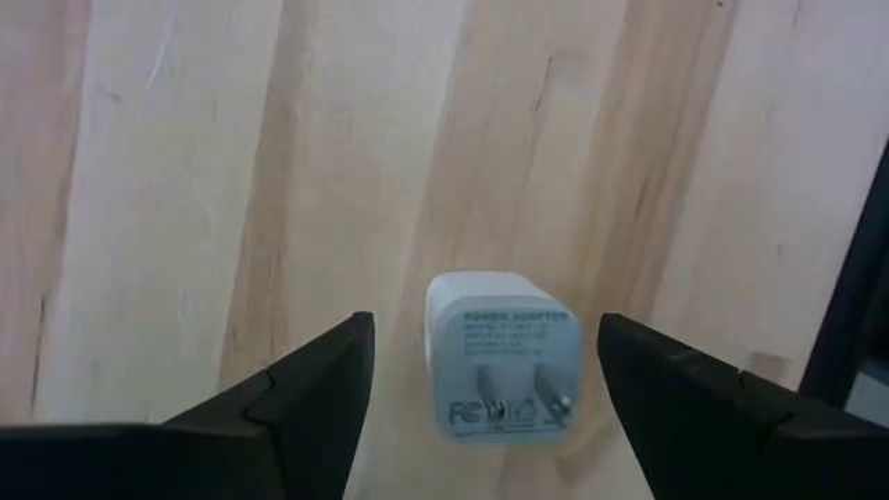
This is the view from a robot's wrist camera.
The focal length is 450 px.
Prompt: Distance from the end of the fingers to the white power adapter, please.
[1] 1.6 cm
[2] 3.4 cm
Response: 1

